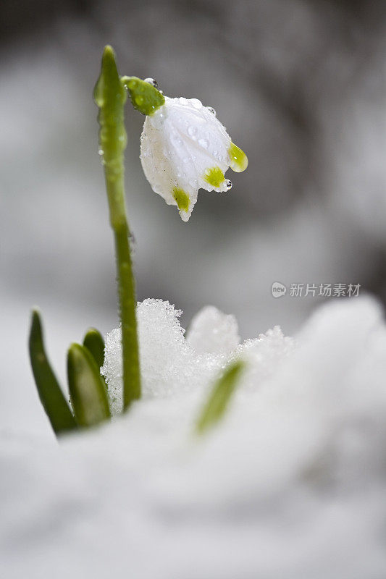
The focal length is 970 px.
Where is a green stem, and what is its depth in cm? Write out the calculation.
Location: (117, 214)
Opposite edges: (106, 46), (132, 399)
Size in pixels = √((132 − 106)² + (399 − 46)²) = 354 px
Real size ≈ 7.5 cm
Depth = focal length × real size / size in pixels = 970 × 7.5 / 354 = 20.6 cm
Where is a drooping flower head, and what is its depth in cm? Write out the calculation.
Location: (182, 146)
Opposite edges: (135, 77), (211, 189)
Size in pixels = √((211 − 135)² + (189 − 77)²) = 135 px
Real size ≈ 3.1 cm
Depth = focal length × real size / size in pixels = 970 × 3.1 / 135 = 22.3 cm
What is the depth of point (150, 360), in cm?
23.3
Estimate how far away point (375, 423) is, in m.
0.180
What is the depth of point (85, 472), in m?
0.176
